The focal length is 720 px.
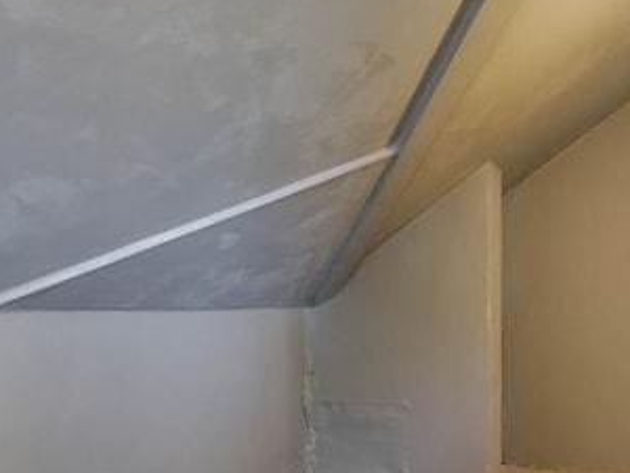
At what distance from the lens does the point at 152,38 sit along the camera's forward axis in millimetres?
1408

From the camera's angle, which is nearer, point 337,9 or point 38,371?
point 337,9

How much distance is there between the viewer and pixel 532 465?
392 centimetres

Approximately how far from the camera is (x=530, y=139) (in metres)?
3.38

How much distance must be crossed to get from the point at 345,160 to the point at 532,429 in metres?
2.35

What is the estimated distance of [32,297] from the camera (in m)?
1.92

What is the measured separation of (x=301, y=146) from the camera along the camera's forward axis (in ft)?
6.86

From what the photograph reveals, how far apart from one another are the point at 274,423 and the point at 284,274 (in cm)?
76

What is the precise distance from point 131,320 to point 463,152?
1446 mm

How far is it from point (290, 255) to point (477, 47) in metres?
1.05

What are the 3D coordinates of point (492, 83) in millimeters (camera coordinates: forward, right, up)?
(2480, 591, 507)

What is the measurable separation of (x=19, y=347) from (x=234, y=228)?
729mm

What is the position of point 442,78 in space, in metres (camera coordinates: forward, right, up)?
(2.18, 0.37, 0.46)

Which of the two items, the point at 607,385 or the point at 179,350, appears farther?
the point at 607,385

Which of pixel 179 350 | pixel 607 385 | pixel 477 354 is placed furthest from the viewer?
pixel 607 385

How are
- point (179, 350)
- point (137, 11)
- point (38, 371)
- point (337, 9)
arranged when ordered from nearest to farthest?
point (137, 11) < point (337, 9) < point (38, 371) < point (179, 350)

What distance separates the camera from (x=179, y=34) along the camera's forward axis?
144 cm

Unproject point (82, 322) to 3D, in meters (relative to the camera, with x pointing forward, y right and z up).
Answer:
(2.18, -0.71, -0.26)

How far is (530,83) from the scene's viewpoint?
2.70m

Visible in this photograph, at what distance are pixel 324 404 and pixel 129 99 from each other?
7.59 feet

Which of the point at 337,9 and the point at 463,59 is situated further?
the point at 463,59

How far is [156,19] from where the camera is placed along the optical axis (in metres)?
1.37

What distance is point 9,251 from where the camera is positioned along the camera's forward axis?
1.70m
